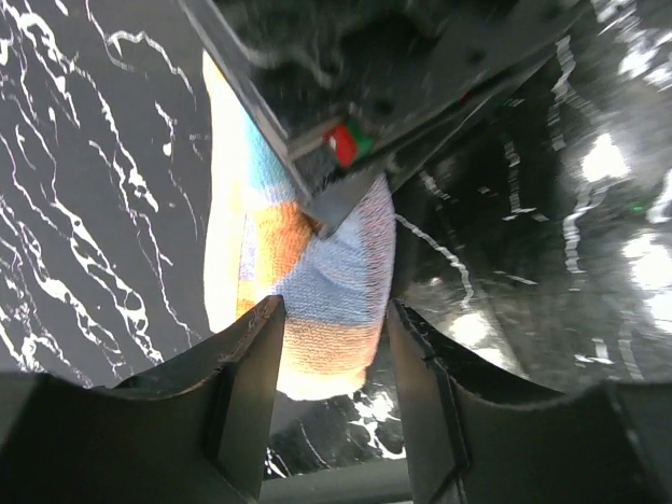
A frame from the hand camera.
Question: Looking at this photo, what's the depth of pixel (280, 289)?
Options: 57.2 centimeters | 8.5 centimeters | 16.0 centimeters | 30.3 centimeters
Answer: 16.0 centimeters

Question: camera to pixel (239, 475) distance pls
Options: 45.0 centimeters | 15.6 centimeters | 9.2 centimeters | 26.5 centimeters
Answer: 9.2 centimeters

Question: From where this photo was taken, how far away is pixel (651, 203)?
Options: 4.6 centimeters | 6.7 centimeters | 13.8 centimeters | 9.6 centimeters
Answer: 13.8 centimeters

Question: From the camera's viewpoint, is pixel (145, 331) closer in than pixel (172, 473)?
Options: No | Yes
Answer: No

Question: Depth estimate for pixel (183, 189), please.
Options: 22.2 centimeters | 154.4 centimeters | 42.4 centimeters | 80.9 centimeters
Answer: 22.2 centimeters

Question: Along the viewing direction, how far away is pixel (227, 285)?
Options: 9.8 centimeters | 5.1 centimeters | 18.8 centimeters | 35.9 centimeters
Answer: 18.8 centimeters

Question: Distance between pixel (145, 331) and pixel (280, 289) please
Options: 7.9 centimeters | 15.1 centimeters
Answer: 15.1 centimeters

